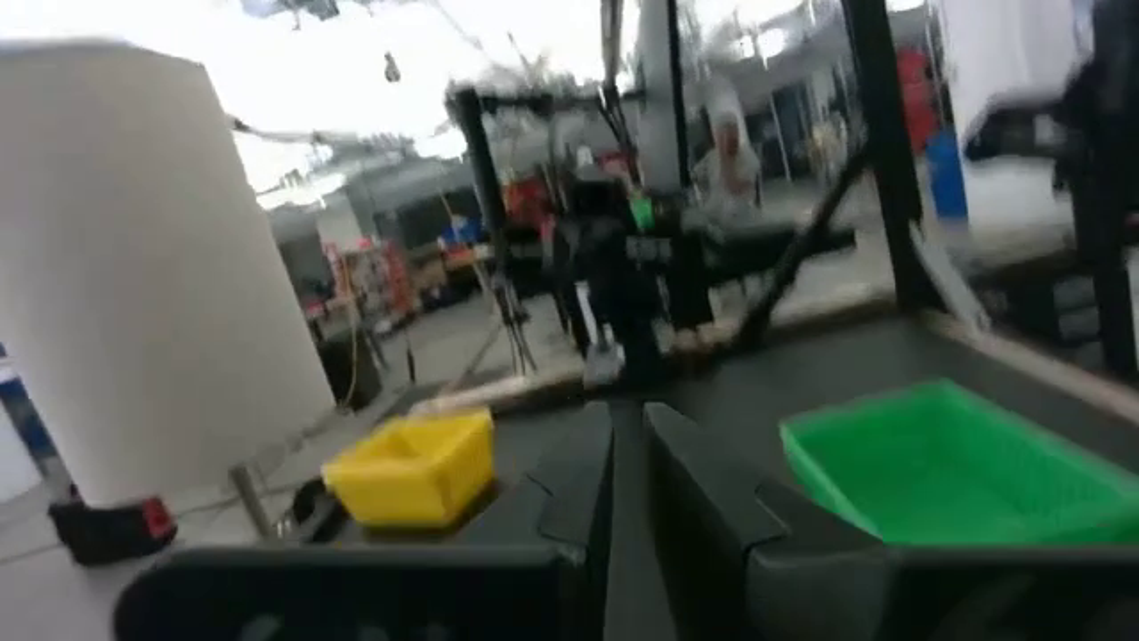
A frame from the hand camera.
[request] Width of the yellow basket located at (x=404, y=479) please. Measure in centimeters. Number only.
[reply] 17.6
